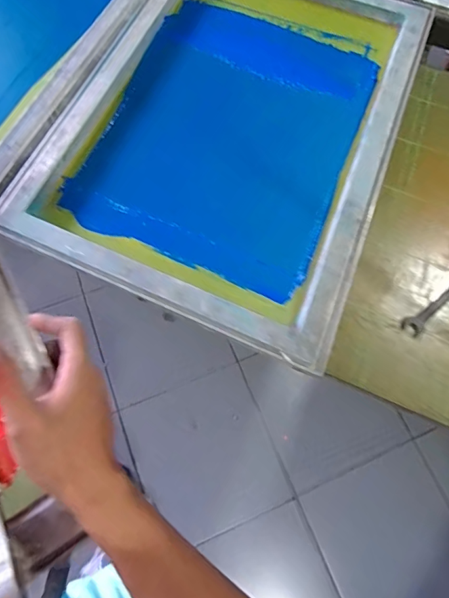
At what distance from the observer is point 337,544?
139.9cm

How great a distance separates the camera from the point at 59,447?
32.7cm

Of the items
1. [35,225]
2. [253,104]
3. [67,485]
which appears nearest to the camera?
[67,485]

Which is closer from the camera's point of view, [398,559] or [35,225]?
[35,225]

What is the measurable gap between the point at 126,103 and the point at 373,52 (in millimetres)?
432

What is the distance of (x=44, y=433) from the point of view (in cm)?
32.0

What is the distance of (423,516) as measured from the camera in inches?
55.75

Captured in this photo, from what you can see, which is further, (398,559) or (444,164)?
(398,559)

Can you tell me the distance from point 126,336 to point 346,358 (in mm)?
1051

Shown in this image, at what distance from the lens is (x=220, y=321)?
575 mm

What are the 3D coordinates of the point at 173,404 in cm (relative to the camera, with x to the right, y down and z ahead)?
(-16.9, 32.3, 149.8)

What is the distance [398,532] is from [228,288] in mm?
1125

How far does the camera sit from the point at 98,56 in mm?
662

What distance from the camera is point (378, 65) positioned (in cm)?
71.8

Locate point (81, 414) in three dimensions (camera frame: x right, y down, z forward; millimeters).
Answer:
(-109, 84, 350)

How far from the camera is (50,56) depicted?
27.36 inches

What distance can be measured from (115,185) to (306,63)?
15.50 inches

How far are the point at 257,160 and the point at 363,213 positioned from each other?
17.2cm

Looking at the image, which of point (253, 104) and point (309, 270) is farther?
point (253, 104)

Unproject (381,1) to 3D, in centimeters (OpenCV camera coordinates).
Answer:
(28.2, -53.4, 74.6)

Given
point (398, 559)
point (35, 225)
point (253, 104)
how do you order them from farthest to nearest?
point (398, 559)
point (253, 104)
point (35, 225)

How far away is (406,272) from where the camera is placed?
637mm

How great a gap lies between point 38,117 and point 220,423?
1.099 m
